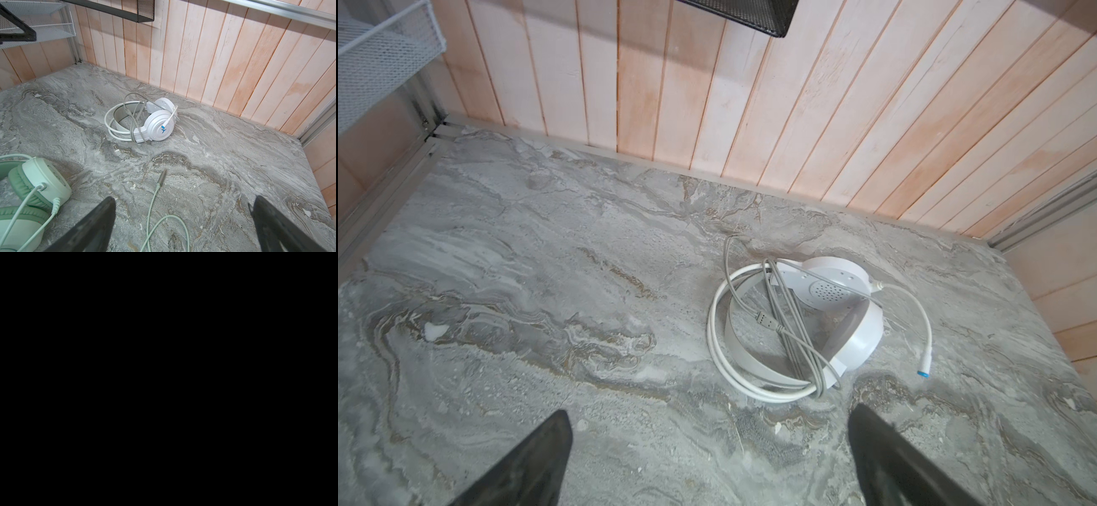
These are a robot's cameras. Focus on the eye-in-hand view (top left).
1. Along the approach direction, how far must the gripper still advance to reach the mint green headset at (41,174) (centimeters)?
approx. 12.0 centimeters
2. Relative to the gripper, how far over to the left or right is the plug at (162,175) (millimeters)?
left: 50 millimeters
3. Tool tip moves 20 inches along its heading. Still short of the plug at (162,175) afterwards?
no
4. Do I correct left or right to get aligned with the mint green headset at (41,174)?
left
